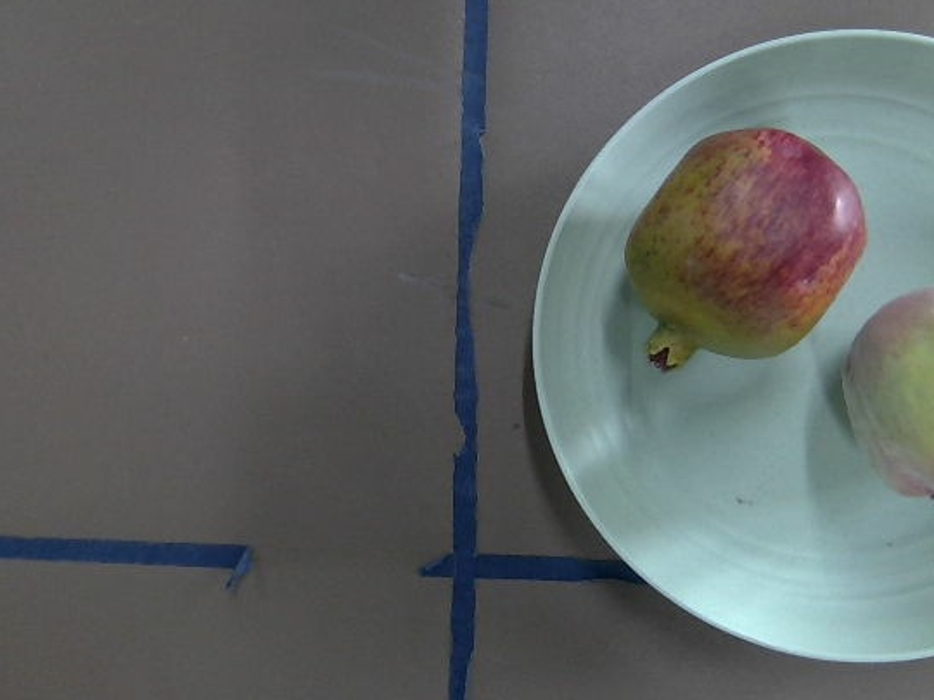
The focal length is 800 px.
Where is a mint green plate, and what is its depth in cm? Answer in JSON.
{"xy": [718, 470], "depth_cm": 31.2}
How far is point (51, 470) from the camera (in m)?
0.347
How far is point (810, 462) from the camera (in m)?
0.310
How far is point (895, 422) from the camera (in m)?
0.252
